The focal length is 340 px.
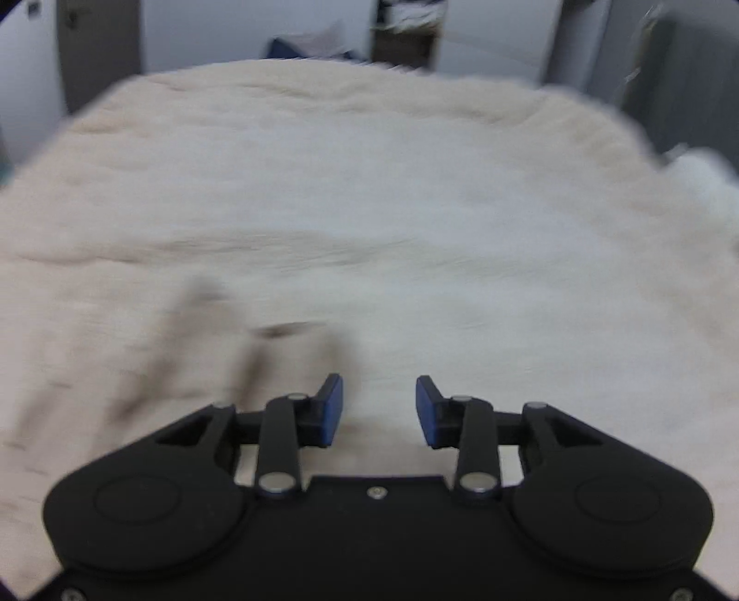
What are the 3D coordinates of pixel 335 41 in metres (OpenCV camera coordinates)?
(-0.240, -1.435, 1.481)

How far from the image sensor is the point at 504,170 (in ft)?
1.853

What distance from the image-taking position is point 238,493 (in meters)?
0.050

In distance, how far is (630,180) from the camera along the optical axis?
593mm

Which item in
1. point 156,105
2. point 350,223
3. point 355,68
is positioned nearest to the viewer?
point 350,223

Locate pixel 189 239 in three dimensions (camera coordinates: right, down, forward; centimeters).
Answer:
(-21.0, -6.9, 33.6)

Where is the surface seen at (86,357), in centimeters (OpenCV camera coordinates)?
(-27.3, 5.2, 23.0)

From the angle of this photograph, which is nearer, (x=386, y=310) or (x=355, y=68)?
(x=386, y=310)

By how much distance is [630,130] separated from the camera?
647 mm

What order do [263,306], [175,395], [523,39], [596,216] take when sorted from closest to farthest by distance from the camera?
[175,395], [263,306], [596,216], [523,39]

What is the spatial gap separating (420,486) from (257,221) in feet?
1.221

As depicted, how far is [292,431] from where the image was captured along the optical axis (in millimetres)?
76

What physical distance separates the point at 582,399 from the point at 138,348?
1.343 feet

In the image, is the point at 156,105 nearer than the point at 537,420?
No

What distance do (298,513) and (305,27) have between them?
6.952ft

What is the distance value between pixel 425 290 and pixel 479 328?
0.216 feet

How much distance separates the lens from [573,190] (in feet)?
1.831

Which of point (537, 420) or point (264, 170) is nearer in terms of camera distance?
point (537, 420)

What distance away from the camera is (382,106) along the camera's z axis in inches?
28.82

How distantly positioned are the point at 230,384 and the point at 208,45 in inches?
90.17

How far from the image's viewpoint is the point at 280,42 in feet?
4.475

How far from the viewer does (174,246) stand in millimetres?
326

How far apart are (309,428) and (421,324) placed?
9.12 inches
